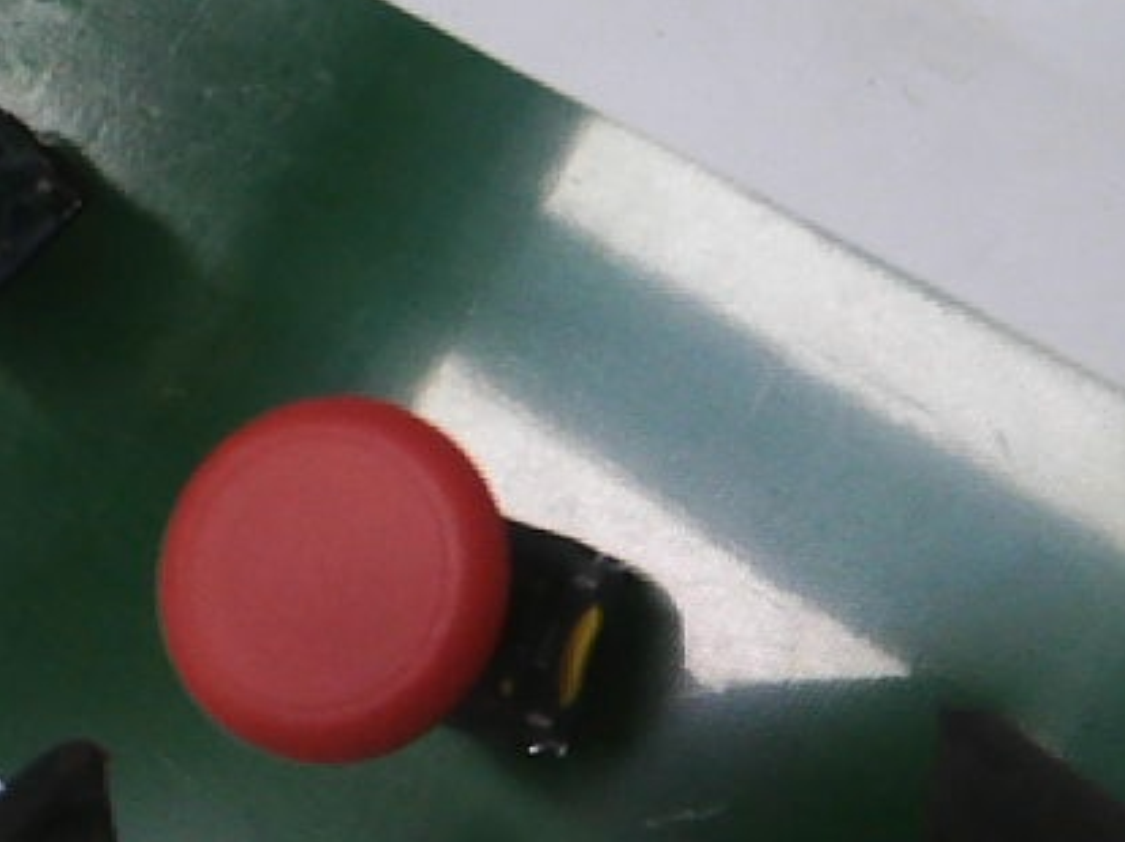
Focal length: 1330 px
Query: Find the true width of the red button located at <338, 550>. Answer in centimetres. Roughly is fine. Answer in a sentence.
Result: The red button located at <338, 550> is roughly 4 centimetres across.
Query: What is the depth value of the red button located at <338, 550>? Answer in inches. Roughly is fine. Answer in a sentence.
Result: The red button located at <338, 550> is at a depth of 5 inches.
